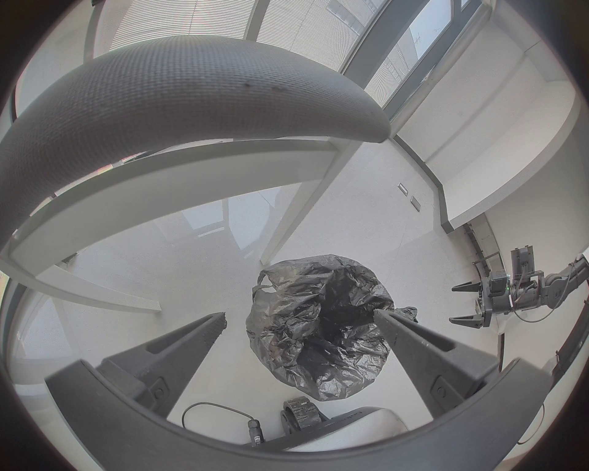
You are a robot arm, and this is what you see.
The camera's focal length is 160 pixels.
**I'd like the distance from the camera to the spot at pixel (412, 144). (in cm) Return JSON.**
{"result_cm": 183.5}

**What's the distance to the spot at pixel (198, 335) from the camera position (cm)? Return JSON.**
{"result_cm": 6.1}

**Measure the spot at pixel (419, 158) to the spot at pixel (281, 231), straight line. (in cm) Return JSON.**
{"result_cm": 275.6}

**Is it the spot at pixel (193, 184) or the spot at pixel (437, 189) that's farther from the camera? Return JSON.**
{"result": "spot at pixel (437, 189)"}

